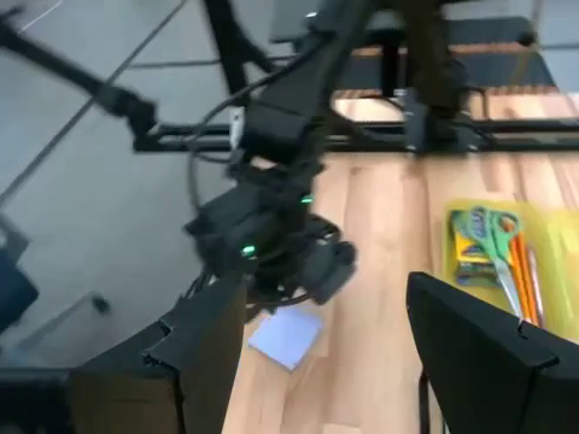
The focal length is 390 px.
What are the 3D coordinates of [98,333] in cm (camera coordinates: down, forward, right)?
(46.5, 155.4, -76.4)

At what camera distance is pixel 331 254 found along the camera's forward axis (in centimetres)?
42.4

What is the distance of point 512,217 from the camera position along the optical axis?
56.3 centimetres

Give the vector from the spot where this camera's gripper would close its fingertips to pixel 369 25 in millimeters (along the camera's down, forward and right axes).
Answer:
(-210, 280, 69)

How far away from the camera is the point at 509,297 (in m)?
0.498

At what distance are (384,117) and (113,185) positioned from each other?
179.4cm

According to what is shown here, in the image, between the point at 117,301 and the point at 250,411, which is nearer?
the point at 250,411

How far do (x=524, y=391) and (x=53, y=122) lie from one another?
10.703ft

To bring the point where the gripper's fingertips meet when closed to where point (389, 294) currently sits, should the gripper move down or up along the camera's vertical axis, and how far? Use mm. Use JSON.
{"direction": "down", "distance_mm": 91}

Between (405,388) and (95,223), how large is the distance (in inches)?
74.81

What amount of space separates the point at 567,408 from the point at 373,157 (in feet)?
2.376

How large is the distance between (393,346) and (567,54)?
8.979ft

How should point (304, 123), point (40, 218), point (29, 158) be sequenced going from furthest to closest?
point (29, 158) → point (40, 218) → point (304, 123)

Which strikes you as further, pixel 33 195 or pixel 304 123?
pixel 33 195

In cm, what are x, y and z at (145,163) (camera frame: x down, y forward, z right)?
(-31.0, 226.3, -83.4)

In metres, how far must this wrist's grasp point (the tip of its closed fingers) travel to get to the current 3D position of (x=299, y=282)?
0.297

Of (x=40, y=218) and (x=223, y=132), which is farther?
(x=40, y=218)

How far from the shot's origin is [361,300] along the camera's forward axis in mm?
550

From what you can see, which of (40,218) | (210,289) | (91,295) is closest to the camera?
(210,289)

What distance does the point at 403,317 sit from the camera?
1.719 feet

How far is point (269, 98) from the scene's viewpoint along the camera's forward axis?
0.352 metres

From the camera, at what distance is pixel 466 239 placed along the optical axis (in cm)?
55.4

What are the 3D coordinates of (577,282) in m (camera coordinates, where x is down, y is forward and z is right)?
(0.089, 0.520, 0.390)

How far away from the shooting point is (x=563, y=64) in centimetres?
232.8

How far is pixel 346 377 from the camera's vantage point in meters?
0.482

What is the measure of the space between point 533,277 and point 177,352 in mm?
581

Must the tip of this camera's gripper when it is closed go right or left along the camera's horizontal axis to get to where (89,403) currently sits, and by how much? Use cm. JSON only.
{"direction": "left", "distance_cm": 3.1}
